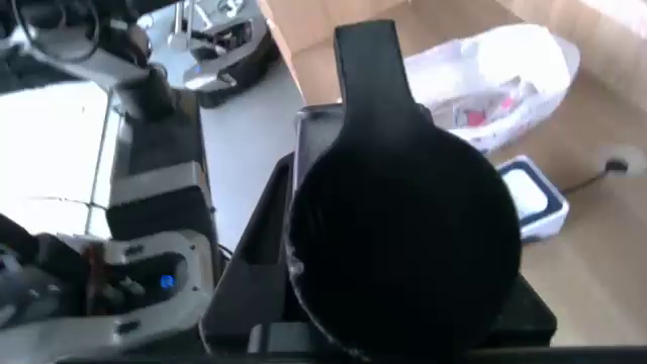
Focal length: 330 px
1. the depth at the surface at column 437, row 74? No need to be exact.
23 inches
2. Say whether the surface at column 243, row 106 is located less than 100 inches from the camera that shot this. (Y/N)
Y
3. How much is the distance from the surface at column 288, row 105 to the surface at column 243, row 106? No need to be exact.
11 inches
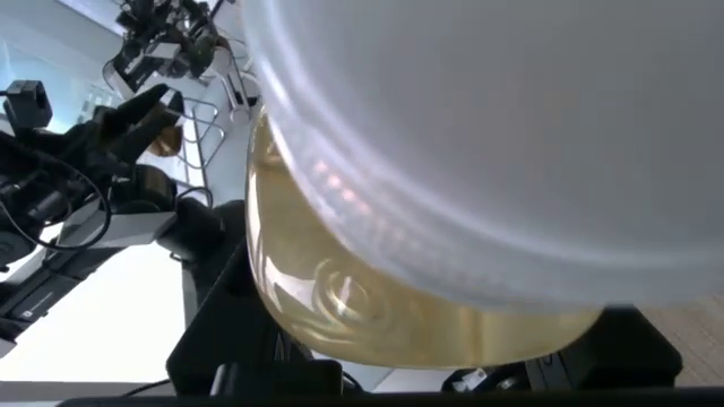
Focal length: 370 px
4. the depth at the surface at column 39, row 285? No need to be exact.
17 inches
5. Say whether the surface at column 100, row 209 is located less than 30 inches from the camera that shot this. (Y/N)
Y
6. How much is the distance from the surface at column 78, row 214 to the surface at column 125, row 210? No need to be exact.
2 inches
